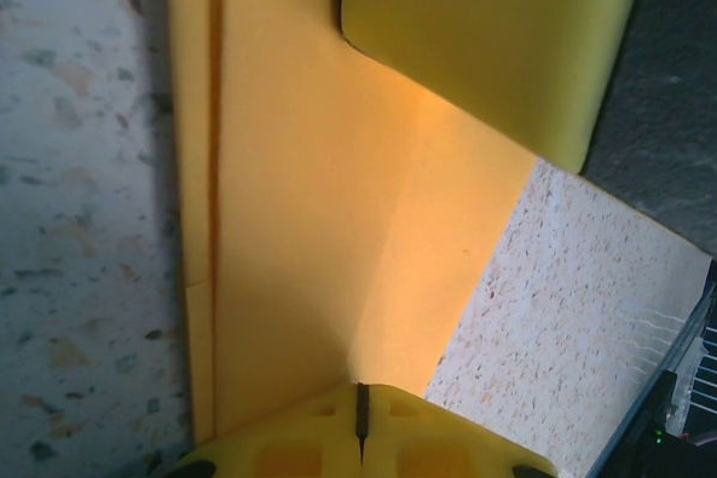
Is the target, the paper near <296, 191>, left or right of where the fingers are?

left

